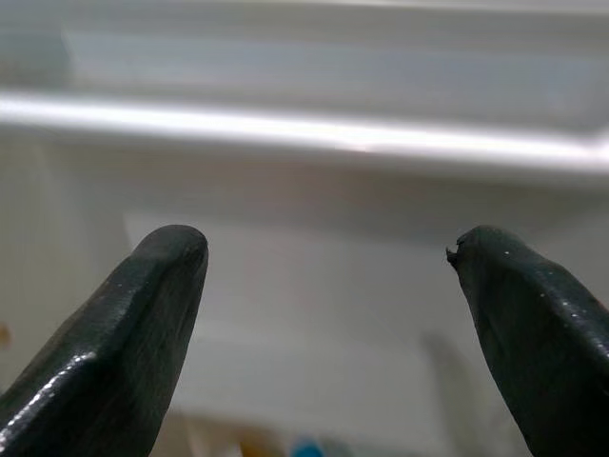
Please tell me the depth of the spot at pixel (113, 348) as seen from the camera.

2.3 inches

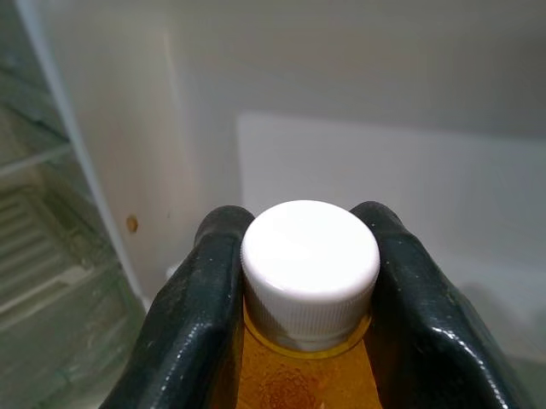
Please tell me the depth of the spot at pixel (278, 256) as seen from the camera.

2.7 inches

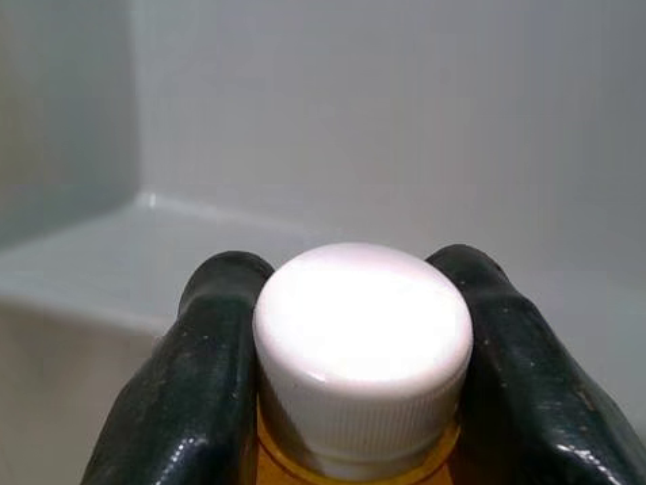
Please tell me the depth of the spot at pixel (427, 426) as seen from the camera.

2.6 inches

